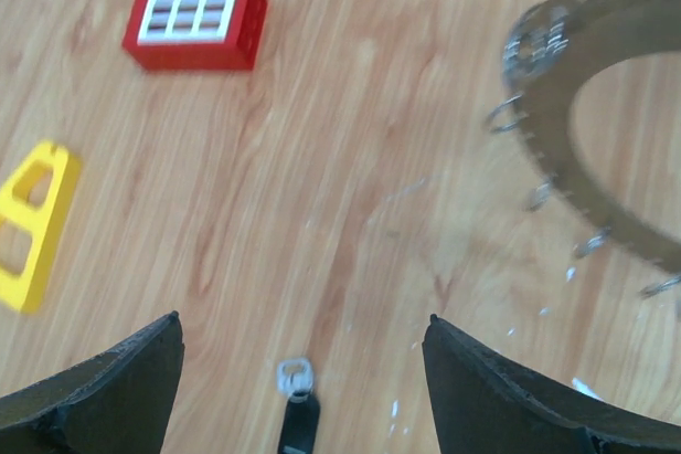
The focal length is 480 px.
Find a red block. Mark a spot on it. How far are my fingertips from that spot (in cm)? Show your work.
Where the fingertips would meet: at (303, 326), depth ≈ 14.9 cm
Red block: at (187, 33), depth ≈ 33.9 cm
Forward = object depth − fingertip depth = 33.9 − 14.9 = 19.0 cm
Right of the fingertips ≈ -8.5 cm
Down from the fingertips ≈ -18.6 cm
Total distance = √(forward² + right² + down²) = √(19.0² + (-8.5)² + (-18.6)²) = 27.9 cm
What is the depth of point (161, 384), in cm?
12.6
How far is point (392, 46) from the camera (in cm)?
32.9
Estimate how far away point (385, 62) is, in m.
0.328
